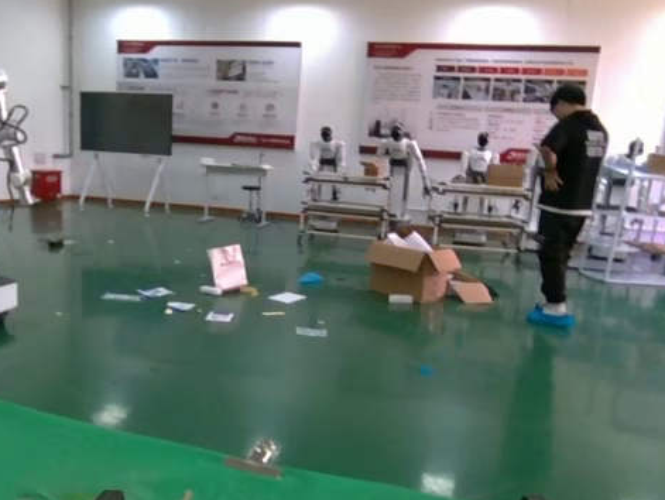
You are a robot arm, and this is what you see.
Prompt: Roughly how far is the point at x=249, y=499 from the point at x=462, y=322 in the actual scene? Tell me briefly.
Response: The distance from the point at x=249, y=499 to the point at x=462, y=322 is 3.91 metres.

Prompt: camera to the point at x=596, y=45 distance pls
Tell me briefly.
Response: From where the picture was taken, the point at x=596, y=45 is about 7.14 metres away.

Prompt: Is the point at x=438, y=410 set back farther from the camera than the point at x=249, y=499? Reply YES or NO.
Response: YES

